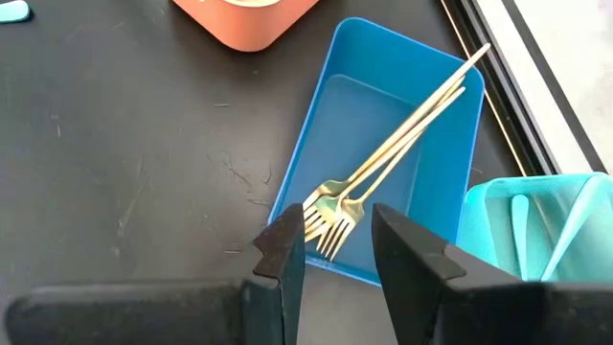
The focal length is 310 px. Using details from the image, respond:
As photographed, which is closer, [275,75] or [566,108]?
[275,75]

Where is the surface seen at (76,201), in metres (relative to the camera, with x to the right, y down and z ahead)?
(-0.176, 0.023, 0.237)

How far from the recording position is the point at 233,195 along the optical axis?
0.850 ft

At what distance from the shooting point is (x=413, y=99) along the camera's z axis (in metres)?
0.30

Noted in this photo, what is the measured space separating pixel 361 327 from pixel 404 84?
0.710 ft

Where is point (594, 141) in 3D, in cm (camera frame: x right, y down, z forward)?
(132.3, -14.1, 141.5)

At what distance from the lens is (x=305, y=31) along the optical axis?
1.018ft

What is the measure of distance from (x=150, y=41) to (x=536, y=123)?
37.7 cm

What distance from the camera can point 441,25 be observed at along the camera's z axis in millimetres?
345

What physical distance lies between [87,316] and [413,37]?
14.43 inches

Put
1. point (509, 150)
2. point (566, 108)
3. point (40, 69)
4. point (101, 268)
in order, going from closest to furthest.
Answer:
point (101, 268) → point (40, 69) → point (509, 150) → point (566, 108)

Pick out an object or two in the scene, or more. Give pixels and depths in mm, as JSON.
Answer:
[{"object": "blue bin", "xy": [359, 120], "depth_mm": 297}]

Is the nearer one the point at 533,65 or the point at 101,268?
the point at 101,268

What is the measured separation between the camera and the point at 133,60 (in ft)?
0.89

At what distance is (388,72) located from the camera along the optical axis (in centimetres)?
28.3

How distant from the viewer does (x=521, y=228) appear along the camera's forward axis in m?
0.29

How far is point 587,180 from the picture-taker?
0.814 feet

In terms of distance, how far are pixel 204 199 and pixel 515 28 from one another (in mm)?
1841
